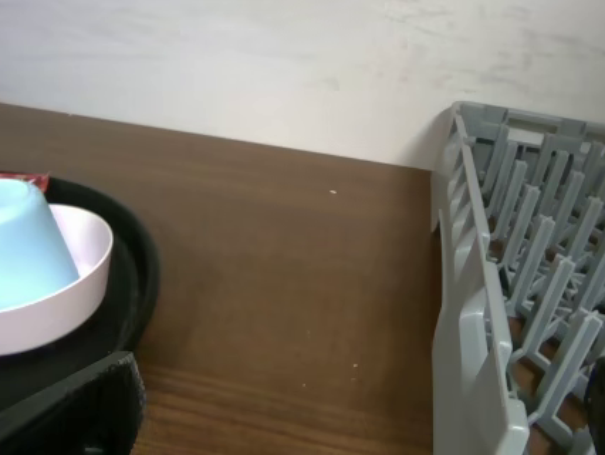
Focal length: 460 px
Question: If this image were spun half a turn, would the gripper appear right of the blue cup?
Answer: no

Question: Where, right or left, would the blue cup be in a top-bottom flipped copy of the picture?
Answer: left

